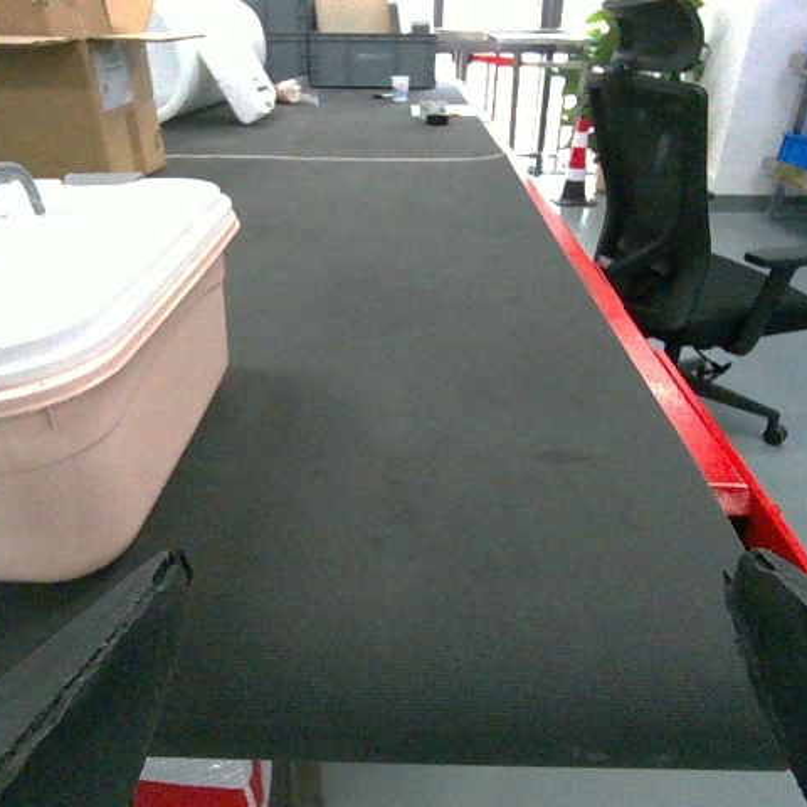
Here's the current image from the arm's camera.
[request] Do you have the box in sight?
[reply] Yes.
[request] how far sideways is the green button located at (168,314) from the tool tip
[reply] Not in view.
